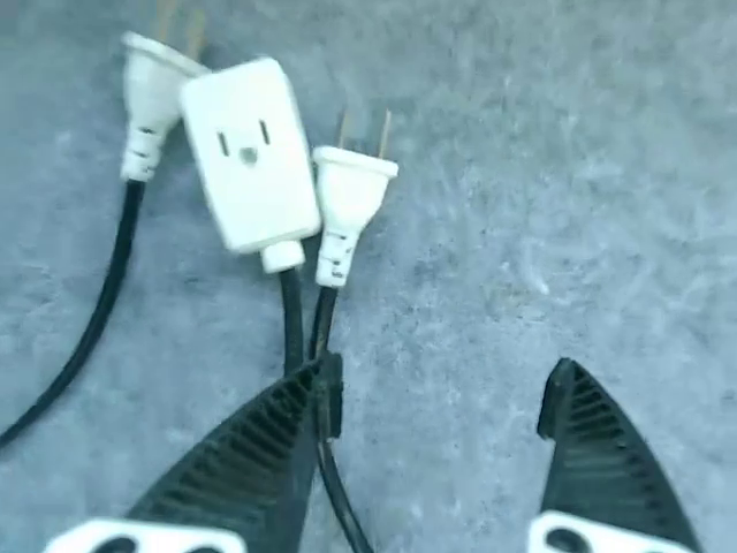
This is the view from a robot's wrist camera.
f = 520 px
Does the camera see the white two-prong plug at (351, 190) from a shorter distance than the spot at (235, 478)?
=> No
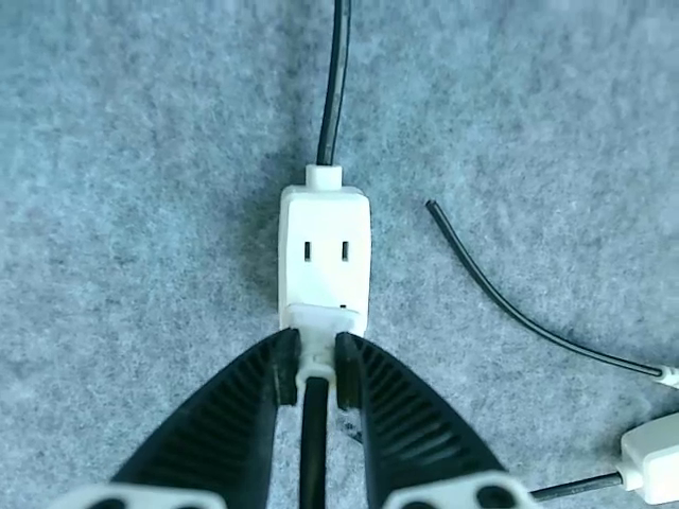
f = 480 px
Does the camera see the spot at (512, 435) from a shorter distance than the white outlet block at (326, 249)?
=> No
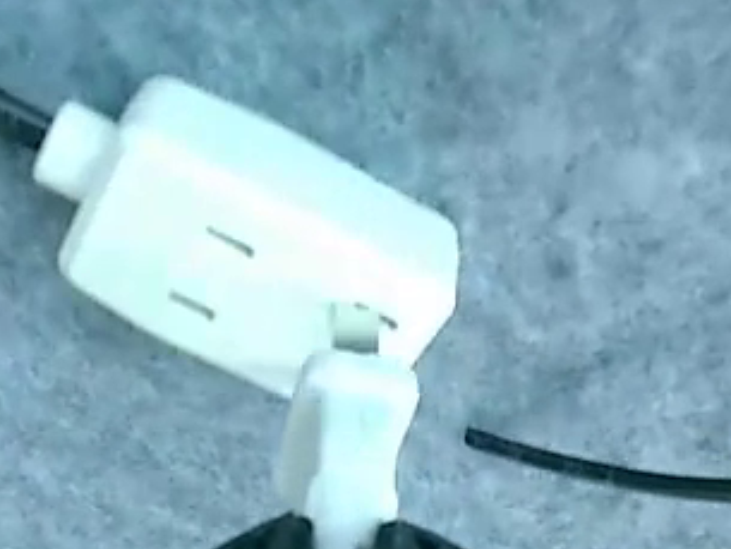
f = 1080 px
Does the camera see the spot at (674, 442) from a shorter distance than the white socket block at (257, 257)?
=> No
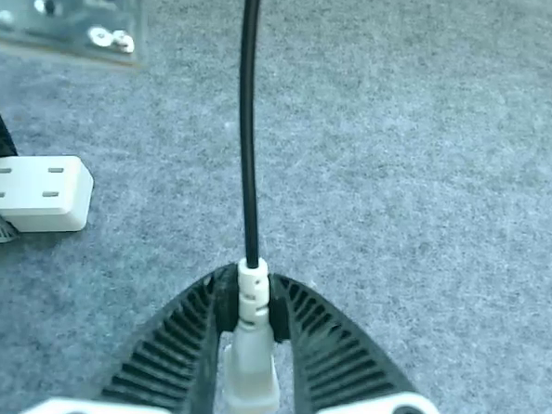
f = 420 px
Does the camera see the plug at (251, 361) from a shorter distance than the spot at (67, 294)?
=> Yes
